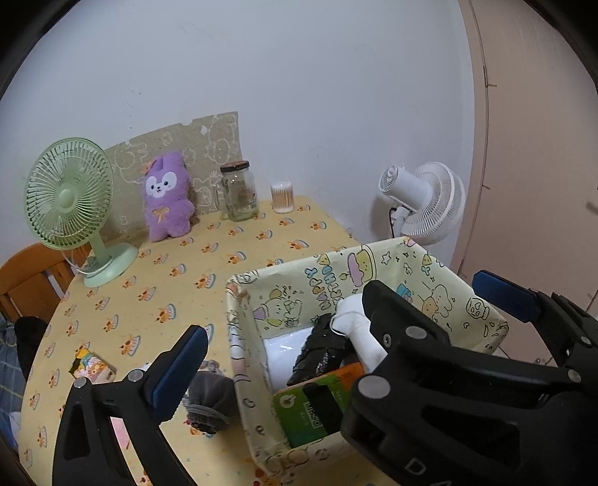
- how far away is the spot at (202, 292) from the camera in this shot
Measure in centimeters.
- 33.9 cm
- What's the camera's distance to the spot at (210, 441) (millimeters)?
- 154 mm
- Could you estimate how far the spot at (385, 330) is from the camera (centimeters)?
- 8.0 cm
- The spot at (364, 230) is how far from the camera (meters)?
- 0.867 m
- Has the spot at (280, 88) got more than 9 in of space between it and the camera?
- yes
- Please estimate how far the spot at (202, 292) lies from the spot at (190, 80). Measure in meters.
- 0.552 m
